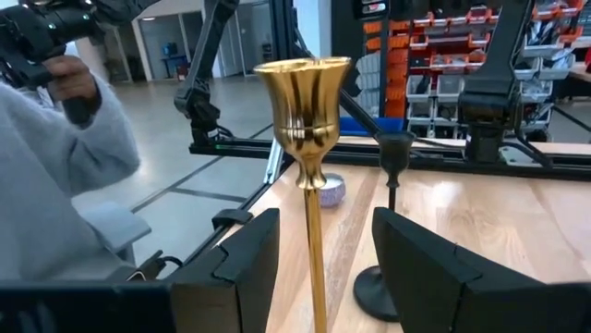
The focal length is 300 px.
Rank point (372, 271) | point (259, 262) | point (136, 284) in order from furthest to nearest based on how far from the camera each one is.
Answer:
point (372, 271) > point (259, 262) > point (136, 284)

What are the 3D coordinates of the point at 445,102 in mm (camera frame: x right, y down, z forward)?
(994, -438, 1983)

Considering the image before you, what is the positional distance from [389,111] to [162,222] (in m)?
2.030

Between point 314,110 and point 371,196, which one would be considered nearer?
point 314,110

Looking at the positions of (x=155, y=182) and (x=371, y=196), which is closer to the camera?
(x=371, y=196)

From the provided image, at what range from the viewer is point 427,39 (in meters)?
1.958

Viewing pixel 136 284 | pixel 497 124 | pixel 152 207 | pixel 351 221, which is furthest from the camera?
pixel 152 207

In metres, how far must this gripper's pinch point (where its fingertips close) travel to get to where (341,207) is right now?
0.367

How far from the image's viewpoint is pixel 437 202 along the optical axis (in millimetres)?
459

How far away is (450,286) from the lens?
0.202ft

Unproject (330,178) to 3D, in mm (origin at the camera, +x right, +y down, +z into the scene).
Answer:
(55, 18, 494)

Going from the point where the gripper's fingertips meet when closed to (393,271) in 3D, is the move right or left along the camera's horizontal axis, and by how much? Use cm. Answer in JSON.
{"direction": "right", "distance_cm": 1.8}

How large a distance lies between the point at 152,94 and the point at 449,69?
181.08 inches

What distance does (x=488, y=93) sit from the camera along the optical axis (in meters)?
0.479

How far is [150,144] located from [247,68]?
7.318ft

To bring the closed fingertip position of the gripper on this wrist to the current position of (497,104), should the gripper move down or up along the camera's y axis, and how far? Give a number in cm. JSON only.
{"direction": "up", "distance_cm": 11.9}

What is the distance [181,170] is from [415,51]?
2.321 m

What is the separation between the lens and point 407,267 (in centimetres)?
7.9

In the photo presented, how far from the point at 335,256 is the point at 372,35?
98.97 inches

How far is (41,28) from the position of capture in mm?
377

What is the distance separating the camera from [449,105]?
6.593 ft

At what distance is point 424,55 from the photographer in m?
2.024

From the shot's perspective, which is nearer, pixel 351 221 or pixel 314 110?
pixel 314 110

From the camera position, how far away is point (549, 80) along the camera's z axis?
169.2 cm

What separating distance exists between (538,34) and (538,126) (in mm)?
530

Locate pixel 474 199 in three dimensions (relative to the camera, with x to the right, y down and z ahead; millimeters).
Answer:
(274, 48, 458)

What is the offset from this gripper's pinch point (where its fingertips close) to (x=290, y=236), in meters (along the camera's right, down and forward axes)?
(-0.019, 0.076, 0.304)
